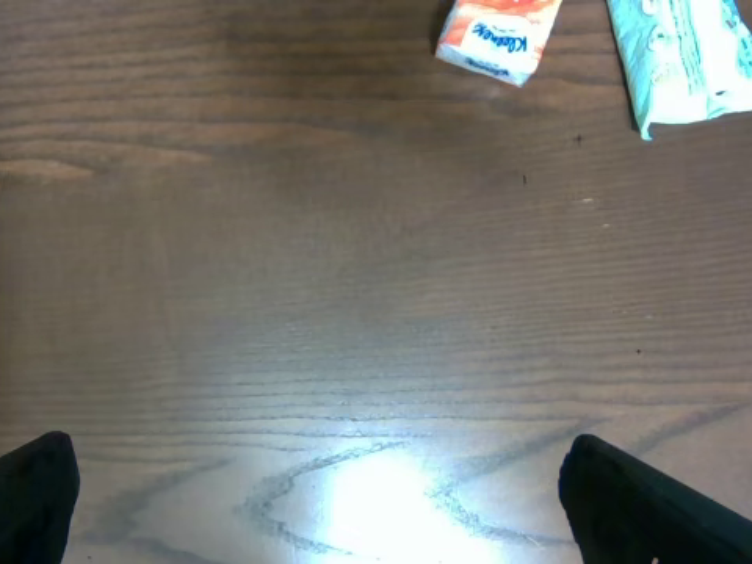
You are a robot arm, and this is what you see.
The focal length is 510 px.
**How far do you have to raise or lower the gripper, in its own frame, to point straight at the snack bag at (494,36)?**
up 7.2 centimeters

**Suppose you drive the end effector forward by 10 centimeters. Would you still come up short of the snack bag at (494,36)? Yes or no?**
yes

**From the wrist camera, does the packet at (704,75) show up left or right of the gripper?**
right

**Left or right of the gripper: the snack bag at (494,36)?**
right

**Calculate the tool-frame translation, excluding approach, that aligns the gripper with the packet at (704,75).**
right 20.7 centimeters and up 5.4 centimeters

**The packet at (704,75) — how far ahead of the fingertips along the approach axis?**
about 22.0 centimeters

